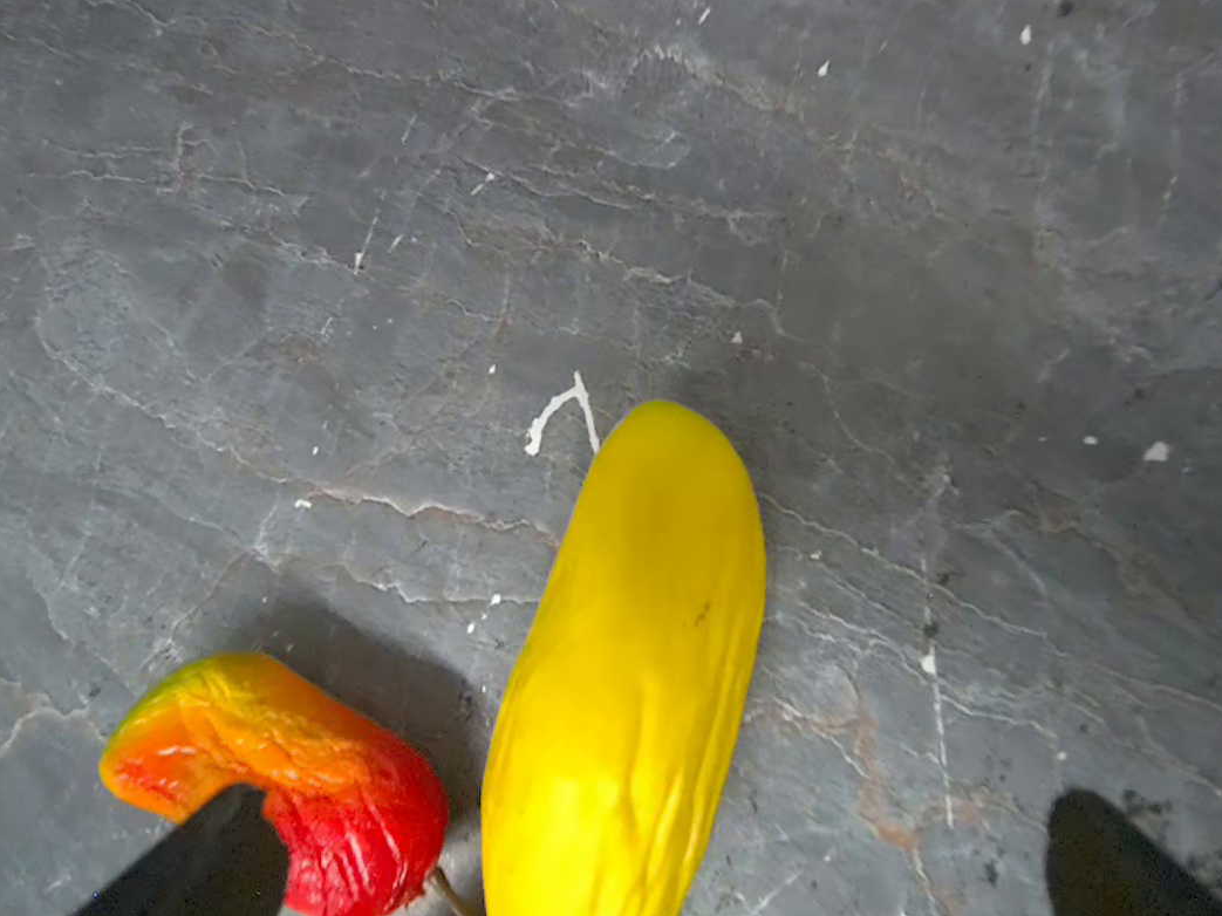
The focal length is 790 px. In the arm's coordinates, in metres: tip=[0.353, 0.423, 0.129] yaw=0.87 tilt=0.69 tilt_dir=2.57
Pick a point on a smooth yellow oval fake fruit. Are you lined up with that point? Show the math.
Smooth yellow oval fake fruit: pixel (620, 712)
Where the gripper would land if lowered straight down: (705, 701)
Error right in the picture ≈ -0.017 m
Error up in the picture ≈ -0.001 m
Picture right, in the arm's axes = (cos(yaw), sin(yaw)) = (cos(0.87), sin(0.87)) = (0.645, 0.764)
Picture up, in the arm's axes = (-sin(yaw), cos(yaw)) = (-0.764, 0.645)
Move = error right · picture right + error up · picture up = -0.017 · (0.645, 0.764) + (-0.001) · (-0.764, 0.645) = (-0.010, -0.014) m
Target = tip + move = (0.353, 0.423) + (-0.010, -0.014) = (0.343, 0.409) m
Distance to move = √((-0.010)² + (-0.014)²) = 0.017 m
Lined up (within 0.02 m)? 0.017 < 0.02, so yes
